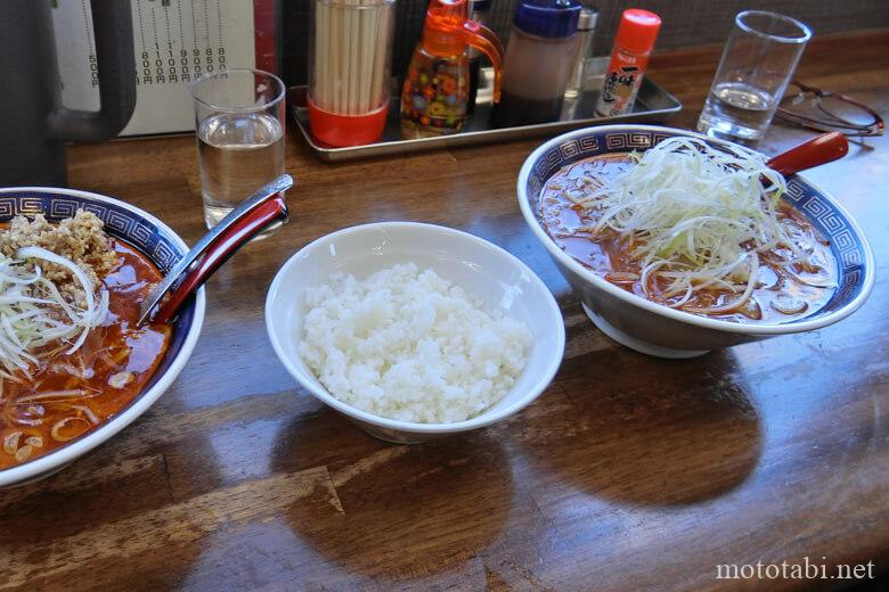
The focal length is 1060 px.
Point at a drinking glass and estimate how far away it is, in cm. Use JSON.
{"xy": [237, 137], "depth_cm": 63.3}
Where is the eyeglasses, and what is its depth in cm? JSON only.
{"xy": [828, 112], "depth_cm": 86.2}
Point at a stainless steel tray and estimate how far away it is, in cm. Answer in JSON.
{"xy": [479, 122], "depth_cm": 78.6}
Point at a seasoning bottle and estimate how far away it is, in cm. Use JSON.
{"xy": [628, 62], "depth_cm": 76.8}
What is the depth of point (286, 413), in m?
0.554
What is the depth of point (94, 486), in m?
0.513
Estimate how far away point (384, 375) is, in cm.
53.8
